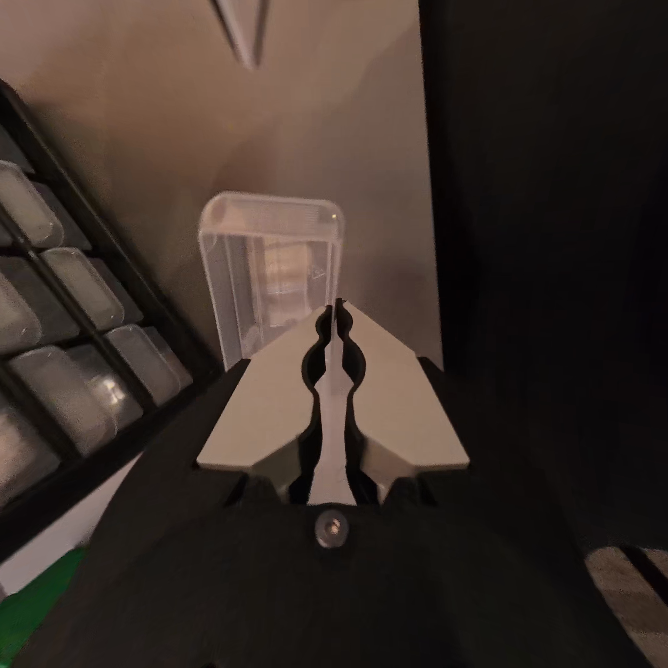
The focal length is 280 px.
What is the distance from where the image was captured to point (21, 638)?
23.2 centimetres

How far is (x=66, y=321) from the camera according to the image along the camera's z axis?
0.531ft

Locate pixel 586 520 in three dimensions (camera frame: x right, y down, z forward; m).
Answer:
(0.194, 0.143, 0.216)

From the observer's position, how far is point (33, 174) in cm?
19.1

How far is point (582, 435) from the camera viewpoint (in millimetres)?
199

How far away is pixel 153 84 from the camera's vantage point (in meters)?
0.191

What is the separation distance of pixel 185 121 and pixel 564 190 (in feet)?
0.821

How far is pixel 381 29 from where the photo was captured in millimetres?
164

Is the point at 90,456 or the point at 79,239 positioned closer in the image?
the point at 90,456

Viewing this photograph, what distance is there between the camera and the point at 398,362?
0.093 m

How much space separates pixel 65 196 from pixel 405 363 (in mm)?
263

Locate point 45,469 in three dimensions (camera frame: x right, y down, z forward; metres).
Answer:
(-0.126, 0.059, 0.122)

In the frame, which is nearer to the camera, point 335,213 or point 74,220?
point 335,213

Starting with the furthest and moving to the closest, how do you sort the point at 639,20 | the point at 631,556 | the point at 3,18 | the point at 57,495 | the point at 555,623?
the point at 631,556, the point at 3,18, the point at 639,20, the point at 57,495, the point at 555,623

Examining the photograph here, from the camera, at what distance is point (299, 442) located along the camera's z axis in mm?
68

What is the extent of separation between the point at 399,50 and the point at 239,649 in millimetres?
250

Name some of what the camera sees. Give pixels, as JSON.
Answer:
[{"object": "clear drawer", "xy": [269, 278]}]

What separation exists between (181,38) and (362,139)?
13.5 centimetres
